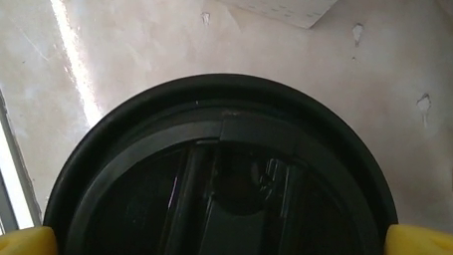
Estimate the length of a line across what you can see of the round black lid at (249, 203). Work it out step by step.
True size ≈ 8.7 cm
Edges: (49, 203), (392, 203)
Apparent size = 392 - 49 = 343 px
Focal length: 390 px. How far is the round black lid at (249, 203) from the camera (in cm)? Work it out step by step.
Depth = focal length * true size / apparent size = 390 * 8.7 / 343 = 9.9 cm
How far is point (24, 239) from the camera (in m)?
0.082
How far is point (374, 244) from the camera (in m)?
0.094
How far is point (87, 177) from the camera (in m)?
0.099
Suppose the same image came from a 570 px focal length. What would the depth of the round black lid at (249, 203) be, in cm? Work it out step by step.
Depth = focal length * true size / apparent size = 570 * 8.7 / 343 = 14.5 cm
